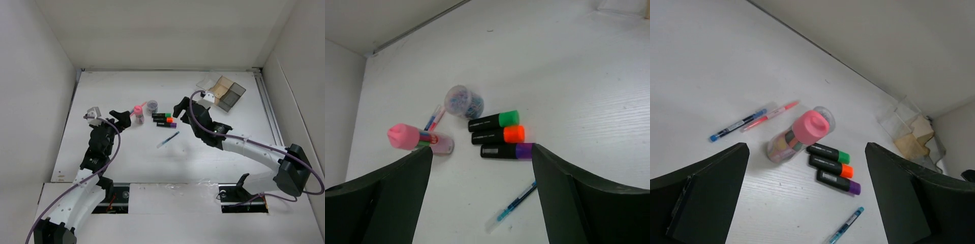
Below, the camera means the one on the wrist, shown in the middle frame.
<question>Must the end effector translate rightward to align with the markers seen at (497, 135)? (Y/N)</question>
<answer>Y</answer>
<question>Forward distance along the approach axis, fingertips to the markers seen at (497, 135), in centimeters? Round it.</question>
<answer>13 cm.</answer>
